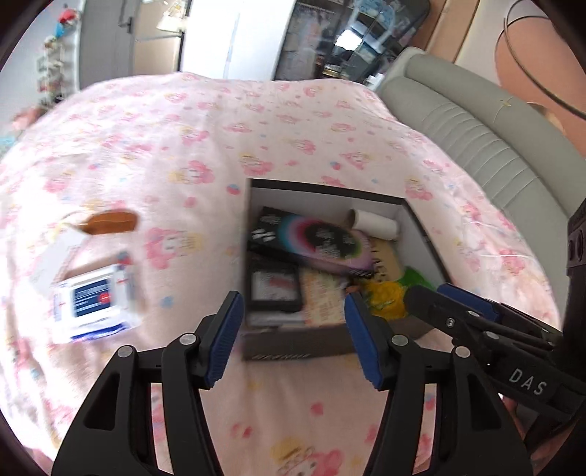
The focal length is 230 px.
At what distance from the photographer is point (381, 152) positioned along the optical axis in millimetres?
617

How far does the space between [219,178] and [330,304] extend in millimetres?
340

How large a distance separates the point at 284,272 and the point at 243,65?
186.0 cm

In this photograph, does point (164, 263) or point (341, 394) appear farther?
point (164, 263)

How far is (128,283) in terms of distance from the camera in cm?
25.0

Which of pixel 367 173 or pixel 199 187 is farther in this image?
pixel 367 173

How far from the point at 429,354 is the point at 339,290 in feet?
0.80

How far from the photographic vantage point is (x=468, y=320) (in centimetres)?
7.9

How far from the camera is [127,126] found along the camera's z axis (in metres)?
0.51

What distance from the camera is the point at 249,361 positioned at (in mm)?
252

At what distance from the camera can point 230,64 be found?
54.19 inches

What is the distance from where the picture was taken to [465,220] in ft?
1.59

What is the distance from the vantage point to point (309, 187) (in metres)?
0.36

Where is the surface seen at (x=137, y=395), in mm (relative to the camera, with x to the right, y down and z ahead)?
(-52, 53, 48)

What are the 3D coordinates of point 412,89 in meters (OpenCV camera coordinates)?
(0.637, -0.785, 0.864)

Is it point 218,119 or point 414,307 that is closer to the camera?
point 414,307

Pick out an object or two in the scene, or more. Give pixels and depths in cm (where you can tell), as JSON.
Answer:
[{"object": "brown comb", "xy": [111, 221], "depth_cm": 31.0}, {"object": "wipes pack", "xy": [93, 304]}]

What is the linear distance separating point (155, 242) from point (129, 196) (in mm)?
144
